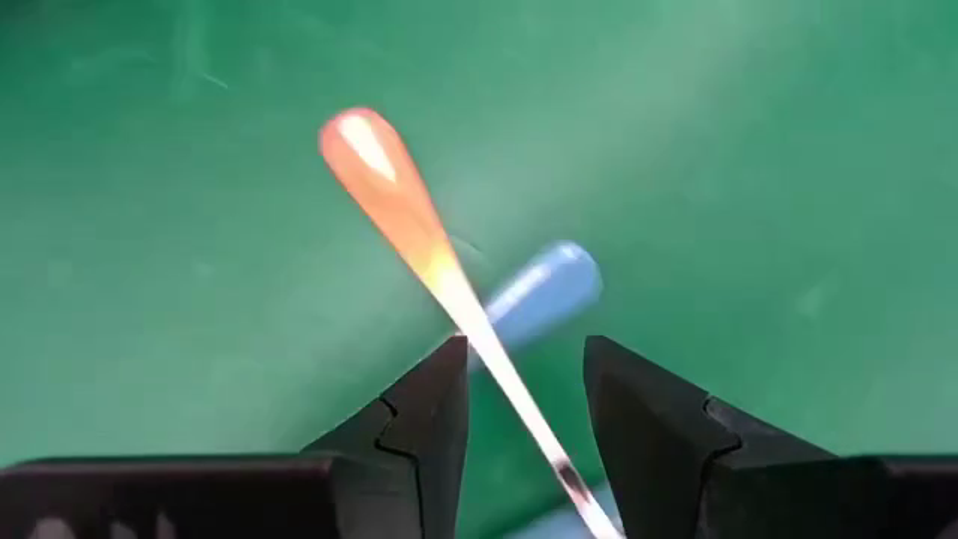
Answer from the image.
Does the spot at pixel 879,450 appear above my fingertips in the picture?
No.
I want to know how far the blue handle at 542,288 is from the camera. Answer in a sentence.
It's roughly 5.5 inches from the lens.
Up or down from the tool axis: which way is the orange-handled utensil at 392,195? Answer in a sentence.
Shift up.
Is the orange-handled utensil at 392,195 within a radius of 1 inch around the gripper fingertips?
No.
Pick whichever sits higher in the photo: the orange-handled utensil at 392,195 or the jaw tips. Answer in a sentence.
The orange-handled utensil at 392,195 is higher in the photo.
